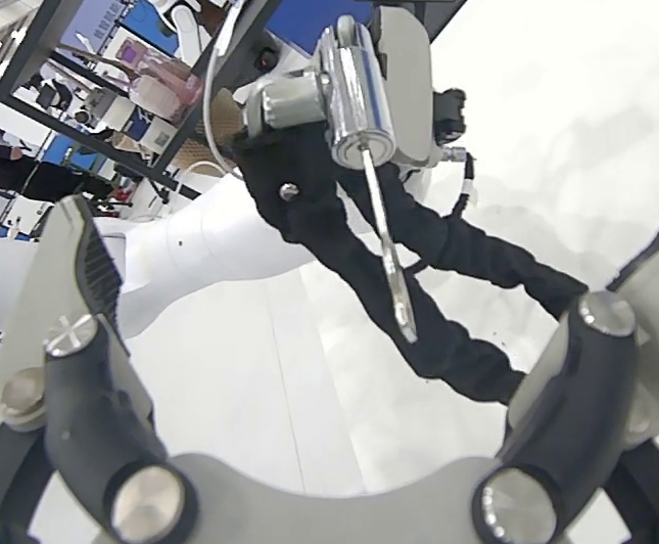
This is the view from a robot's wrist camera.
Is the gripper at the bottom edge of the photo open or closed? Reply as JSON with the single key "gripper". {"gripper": "open"}
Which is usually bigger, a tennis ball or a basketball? A basketball.
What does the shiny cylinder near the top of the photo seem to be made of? It seems to be made of polished, chrome-like metal.
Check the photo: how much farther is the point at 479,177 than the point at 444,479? 41.4 cm
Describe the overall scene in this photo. A gripper's jaws frame the lower part of the view, with a white robot arm and black-sleeved parts beyond them. A shiny metal cylinder with a long flat-ended rod is near the top, above a pale floor. Dark-framed shelving with assorted items stands in the upper left.
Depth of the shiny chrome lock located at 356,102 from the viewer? 13.1 cm
